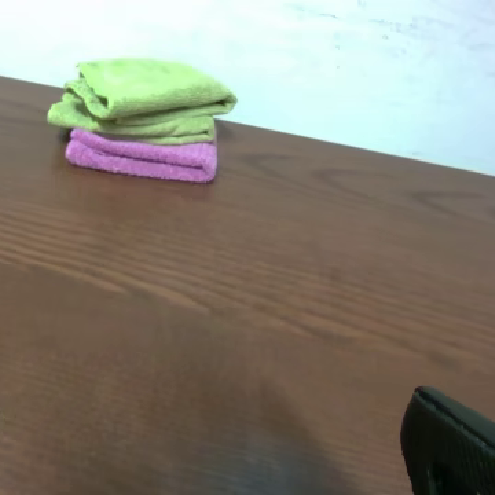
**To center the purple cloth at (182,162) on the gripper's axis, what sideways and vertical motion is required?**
Left: 14 millimeters / down: 50 millimeters.

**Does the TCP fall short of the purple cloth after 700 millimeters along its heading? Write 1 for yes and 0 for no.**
0

